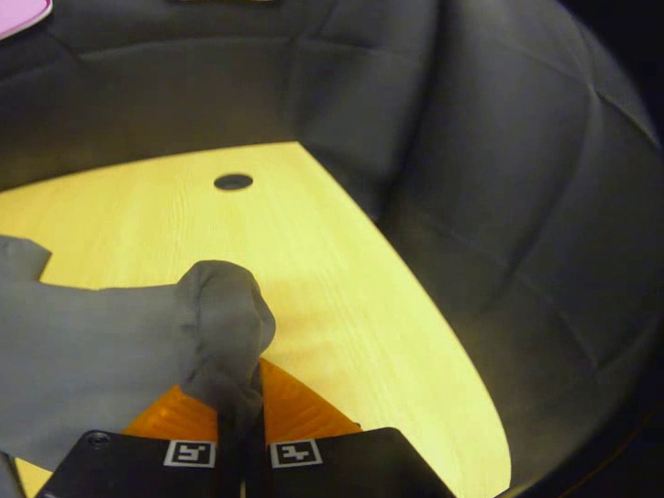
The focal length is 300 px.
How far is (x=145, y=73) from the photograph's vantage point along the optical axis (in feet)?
0.89

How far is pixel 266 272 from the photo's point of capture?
0.23 m

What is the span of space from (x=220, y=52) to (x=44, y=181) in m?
0.40

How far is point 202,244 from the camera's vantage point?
253 mm

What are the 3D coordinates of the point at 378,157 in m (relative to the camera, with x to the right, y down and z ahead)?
(0.094, -0.184, 0.513)

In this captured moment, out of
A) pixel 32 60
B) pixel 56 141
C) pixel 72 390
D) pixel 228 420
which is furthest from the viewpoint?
pixel 56 141

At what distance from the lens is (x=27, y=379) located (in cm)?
9.9

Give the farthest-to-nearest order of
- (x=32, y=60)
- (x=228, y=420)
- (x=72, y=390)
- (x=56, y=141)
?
(x=56, y=141) > (x=32, y=60) > (x=72, y=390) > (x=228, y=420)

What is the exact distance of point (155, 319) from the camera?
0.562 feet

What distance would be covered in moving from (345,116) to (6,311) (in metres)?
0.55

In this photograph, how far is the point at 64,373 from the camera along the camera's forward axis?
0.383ft

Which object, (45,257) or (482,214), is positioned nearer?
(45,257)

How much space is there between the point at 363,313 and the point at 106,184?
1.296ft

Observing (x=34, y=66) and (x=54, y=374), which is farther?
(x=34, y=66)

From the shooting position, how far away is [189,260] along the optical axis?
23.7cm

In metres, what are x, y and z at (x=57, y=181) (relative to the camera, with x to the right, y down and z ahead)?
(-0.448, -0.133, 0.319)

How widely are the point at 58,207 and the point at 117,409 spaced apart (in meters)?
0.35

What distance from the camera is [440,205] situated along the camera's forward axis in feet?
1.49

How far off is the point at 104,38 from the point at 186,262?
35.6cm

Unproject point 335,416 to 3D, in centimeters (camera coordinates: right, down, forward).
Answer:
(0.7, 6.9, 9.2)

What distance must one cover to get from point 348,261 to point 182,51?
1.205ft

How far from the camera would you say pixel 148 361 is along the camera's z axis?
14.5 cm

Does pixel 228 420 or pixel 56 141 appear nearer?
pixel 228 420
